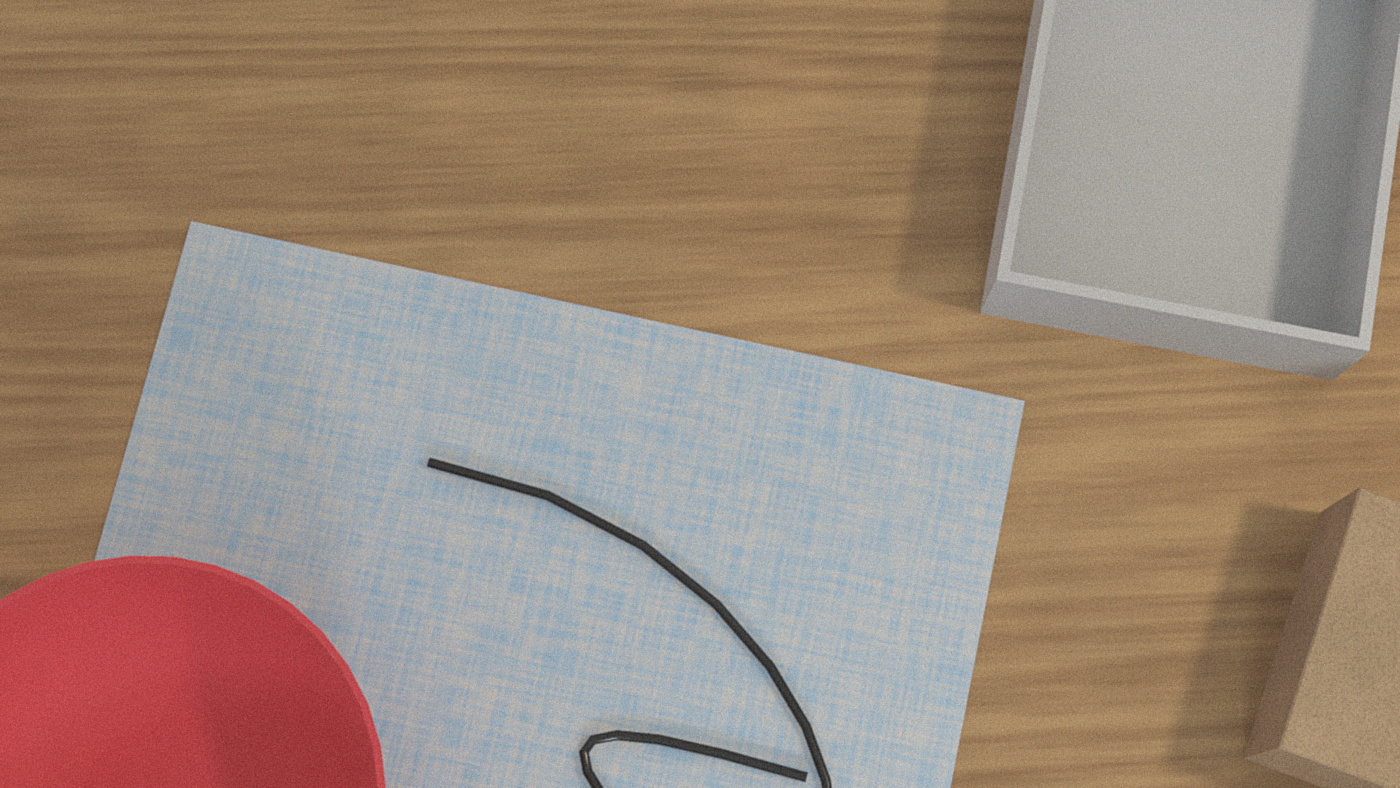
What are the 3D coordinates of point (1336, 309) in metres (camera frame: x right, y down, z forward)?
(0.267, -0.035, 0.941)

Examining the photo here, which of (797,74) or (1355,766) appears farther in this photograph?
(797,74)

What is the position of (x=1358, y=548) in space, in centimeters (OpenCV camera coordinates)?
(25.5, 6.0, 86.8)

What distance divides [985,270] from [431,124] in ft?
0.804

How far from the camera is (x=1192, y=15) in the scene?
976 millimetres

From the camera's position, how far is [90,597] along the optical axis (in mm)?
867

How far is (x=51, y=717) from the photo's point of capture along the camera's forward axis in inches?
35.04

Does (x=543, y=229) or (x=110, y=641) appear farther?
(x=543, y=229)

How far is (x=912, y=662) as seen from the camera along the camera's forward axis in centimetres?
91.3

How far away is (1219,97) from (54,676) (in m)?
0.541

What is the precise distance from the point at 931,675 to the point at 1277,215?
0.811 ft

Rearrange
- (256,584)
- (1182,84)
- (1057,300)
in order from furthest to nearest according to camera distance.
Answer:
(1182,84)
(1057,300)
(256,584)

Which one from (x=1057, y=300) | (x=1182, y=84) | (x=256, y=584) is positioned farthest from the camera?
(x=1182, y=84)

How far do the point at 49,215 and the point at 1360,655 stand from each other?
565 millimetres

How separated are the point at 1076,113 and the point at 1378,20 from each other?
136mm

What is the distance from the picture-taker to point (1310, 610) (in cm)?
88.2

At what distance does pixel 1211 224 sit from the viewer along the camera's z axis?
95.4 cm

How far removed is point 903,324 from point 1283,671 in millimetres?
209

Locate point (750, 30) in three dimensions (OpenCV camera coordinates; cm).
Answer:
(2.2, -15.8, 97.6)

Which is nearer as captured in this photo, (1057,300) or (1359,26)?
(1057,300)

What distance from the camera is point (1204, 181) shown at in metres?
0.958

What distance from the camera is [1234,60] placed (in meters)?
0.971

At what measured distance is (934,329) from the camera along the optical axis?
94.6 centimetres
